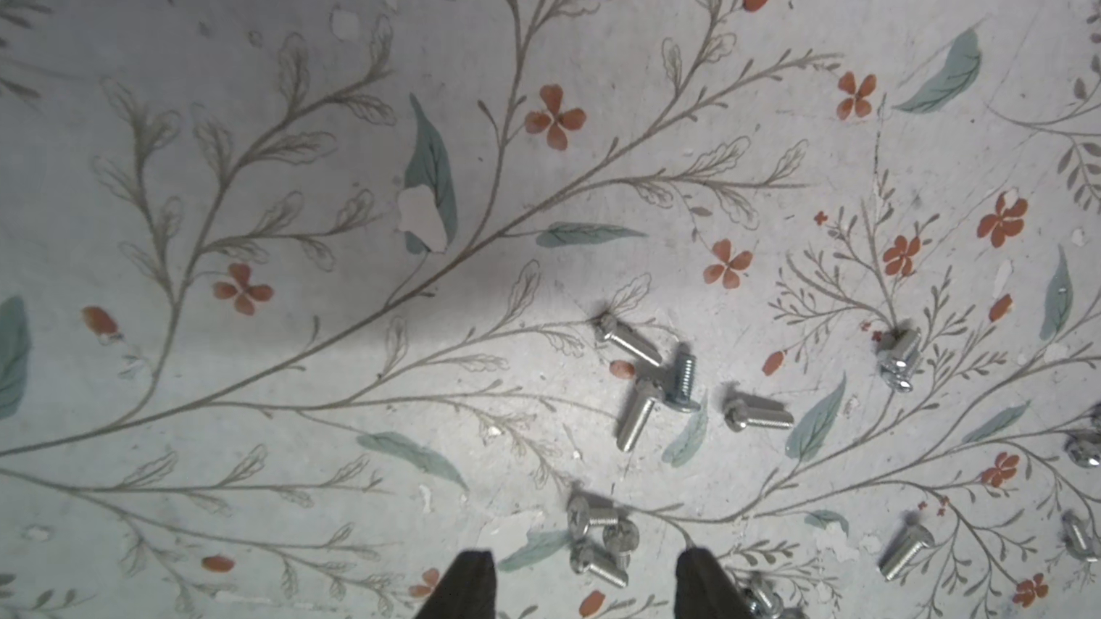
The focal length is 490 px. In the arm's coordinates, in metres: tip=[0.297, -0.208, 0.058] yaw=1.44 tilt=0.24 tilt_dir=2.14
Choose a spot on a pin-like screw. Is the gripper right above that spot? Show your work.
Pin-like screw: at (745, 416)
Spot straight below the gripper: (563, 420)
Error right in the image ≈ 0.058 m
Error up in the image ≈ -0.003 m
Image right, in the arm's axes = (cos(yaw), sin(yaw)) = (cos(1.44), sin(1.44)) = (0.130, 0.991)
Image up, in the arm's axes = (-sin(yaw), cos(yaw)) = (-0.991, 0.130)
Move = error right · image right + error up · image up = 0.058 · (0.130, 0.991) + (-0.003) · (-0.991, 0.130) = (0.011, 0.057) m
New position = tip + move = (0.297, -0.208) + (0.011, 0.057) = (0.308, -0.151) m
Length of the move = √(0.011² + 0.057²) = 0.058 m
Lined up (within 0.02 m)? 0.058 ≥ 0.02, so no
